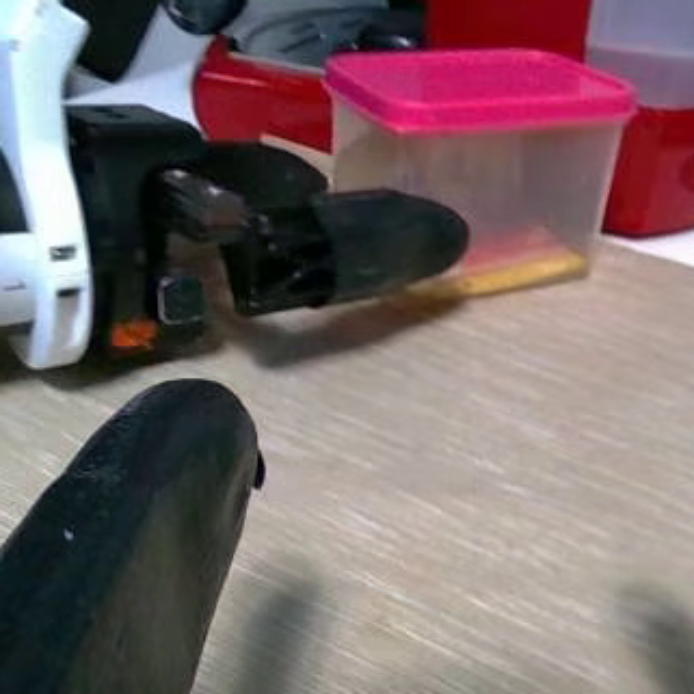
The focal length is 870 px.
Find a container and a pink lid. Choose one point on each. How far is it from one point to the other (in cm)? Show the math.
Container: at (496, 132), depth ~ 25.7 cm
Pink lid: at (424, 89), depth ~ 25.7 cm
Offset in the image plane ~ 2.5 cm
Depth offset = 25.7 - 25.7 = 0.0 cm
Distance = sqrt(offset in the image plane**2 + depth offset**2) = sqrt(2.5**2 + 0.0**2) = 2.5 cm
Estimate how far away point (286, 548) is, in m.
0.183
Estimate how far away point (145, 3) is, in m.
0.201
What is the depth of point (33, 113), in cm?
18.6
